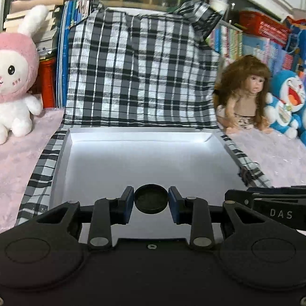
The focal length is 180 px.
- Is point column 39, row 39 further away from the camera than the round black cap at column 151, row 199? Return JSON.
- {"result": true}
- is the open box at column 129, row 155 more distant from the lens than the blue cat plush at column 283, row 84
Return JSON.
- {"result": false}
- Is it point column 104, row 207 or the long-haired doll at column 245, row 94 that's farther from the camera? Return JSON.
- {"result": "long-haired doll at column 245, row 94"}
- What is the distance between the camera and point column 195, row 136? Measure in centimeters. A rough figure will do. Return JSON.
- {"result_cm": 37}
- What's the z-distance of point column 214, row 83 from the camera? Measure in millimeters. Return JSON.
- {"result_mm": 454}
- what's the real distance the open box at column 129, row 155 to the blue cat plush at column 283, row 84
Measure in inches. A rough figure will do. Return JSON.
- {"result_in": 22}
